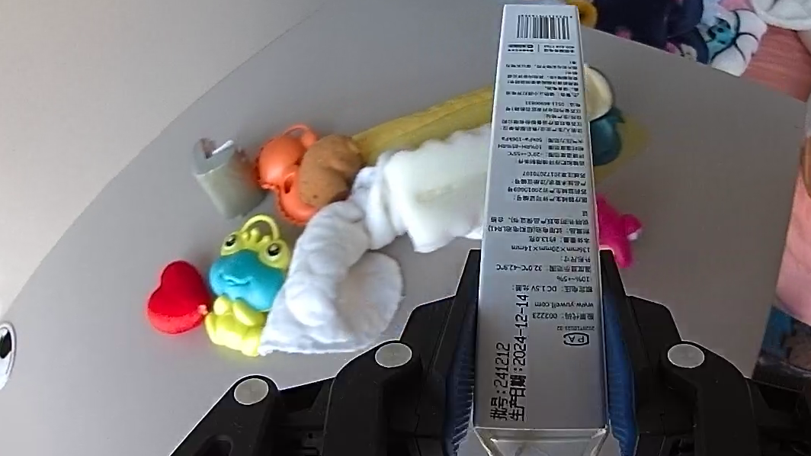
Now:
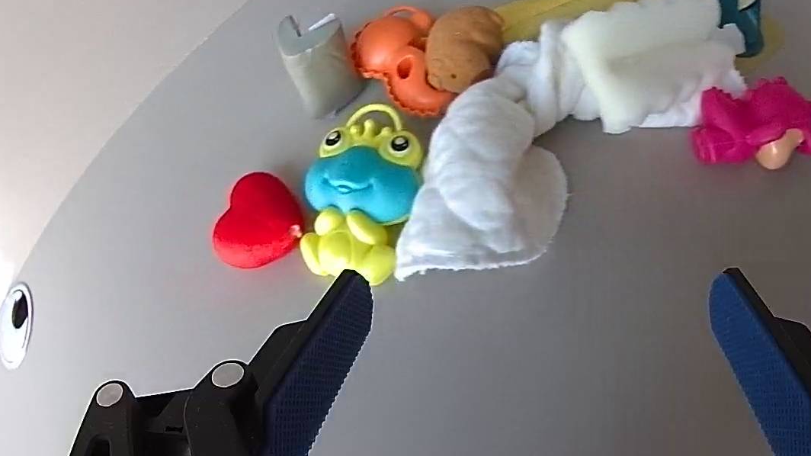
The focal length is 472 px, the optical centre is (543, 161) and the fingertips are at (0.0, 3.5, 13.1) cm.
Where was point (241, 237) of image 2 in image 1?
[165, 310]
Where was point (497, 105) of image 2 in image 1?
[335, 227]
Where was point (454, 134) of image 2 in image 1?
[302, 249]
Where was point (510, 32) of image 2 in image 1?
[368, 156]
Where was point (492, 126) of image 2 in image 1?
[328, 246]
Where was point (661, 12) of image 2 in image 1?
[467, 148]
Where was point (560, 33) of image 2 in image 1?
[384, 167]
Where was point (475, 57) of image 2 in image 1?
[333, 181]
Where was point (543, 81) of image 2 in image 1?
[374, 207]
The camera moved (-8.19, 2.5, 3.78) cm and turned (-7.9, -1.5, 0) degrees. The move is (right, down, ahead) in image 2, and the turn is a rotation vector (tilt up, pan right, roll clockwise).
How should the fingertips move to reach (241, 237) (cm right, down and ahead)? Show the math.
In image 1: (165, 310)
Lens distortion: too large to triangulate
Depth ≈ 17.6 cm
Right of the camera ≈ -13.4 cm
Down from the camera ≈ 3.4 cm
From the fingertips = (right, down, depth) − fingertips = (-13.4, 3.4, 17.6) − (0.0, 3.5, 13.1) = (-13.4, -0.1, 4.5) cm
Between the fingers? no
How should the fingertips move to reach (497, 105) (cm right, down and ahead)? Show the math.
In image 1: (335, 227)
Lens distortion: too large to triangulate
Depth ≈ 19.0 cm
Right of the camera = (x − centre x) × depth ÷ focal length = (497 − 543) × 19.0 ÷ 472 = -1.9 cm
Down from the camera = (y − centre y) × depth ÷ focal length = (105 − 161) × 19.0 ÷ 472 = -2.3 cm
From the fingertips = (right, down, depth) − fingertips = (-1.9, -2.3, 19.0) − (0.0, 3.5, 13.1) = (-1.9, -5.8, 5.9) cm
Between the fingers? no
